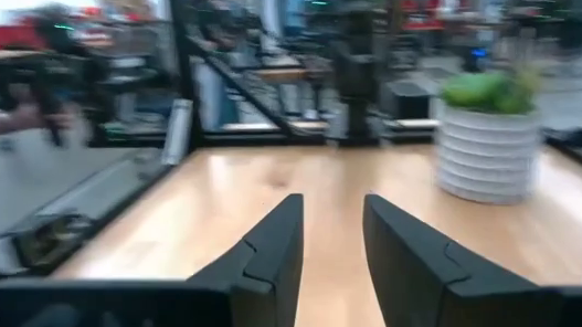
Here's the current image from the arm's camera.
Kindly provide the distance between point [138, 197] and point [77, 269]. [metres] 0.186m
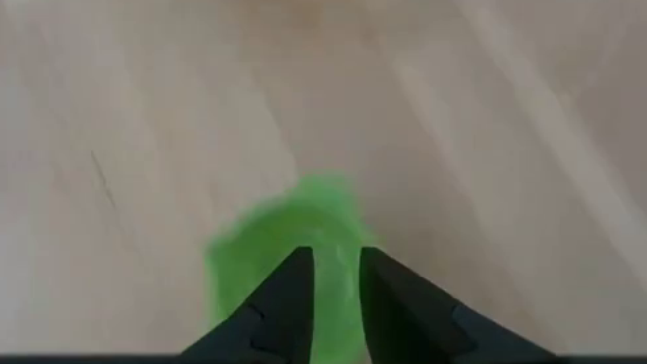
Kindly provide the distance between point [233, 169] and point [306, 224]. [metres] 0.039m
